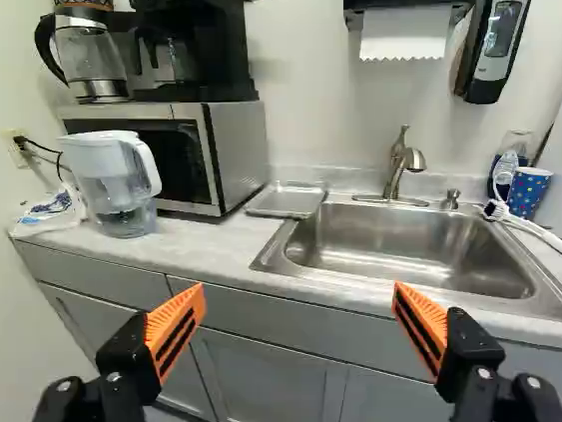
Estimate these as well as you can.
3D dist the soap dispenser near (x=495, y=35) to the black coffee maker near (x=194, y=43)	79.0 centimetres
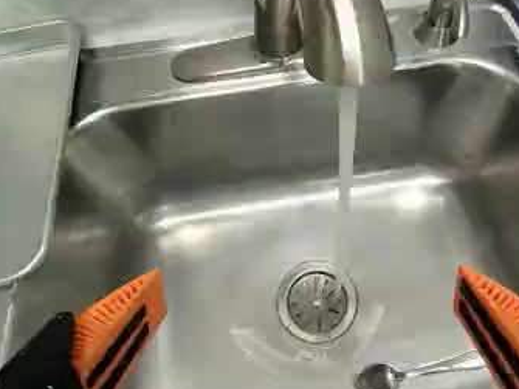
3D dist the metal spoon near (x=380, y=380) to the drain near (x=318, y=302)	12.4 centimetres
